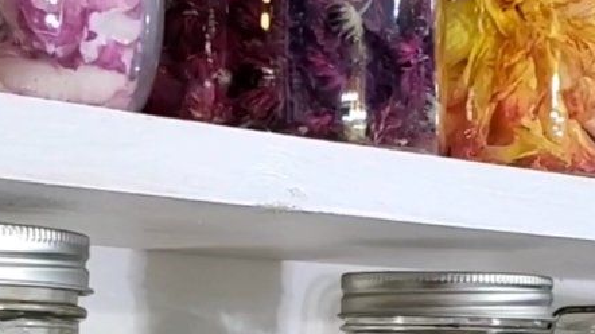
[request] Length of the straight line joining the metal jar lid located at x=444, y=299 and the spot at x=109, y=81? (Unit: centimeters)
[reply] Looks like 21.0 cm.
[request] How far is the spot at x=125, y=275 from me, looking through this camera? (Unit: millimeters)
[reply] Maybe 964 mm.
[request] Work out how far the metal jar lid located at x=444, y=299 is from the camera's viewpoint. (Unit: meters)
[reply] 0.905 m or so.
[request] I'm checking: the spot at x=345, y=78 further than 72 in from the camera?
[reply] No
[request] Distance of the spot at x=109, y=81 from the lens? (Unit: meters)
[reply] The depth is 0.729 m.
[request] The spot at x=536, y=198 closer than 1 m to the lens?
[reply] Yes
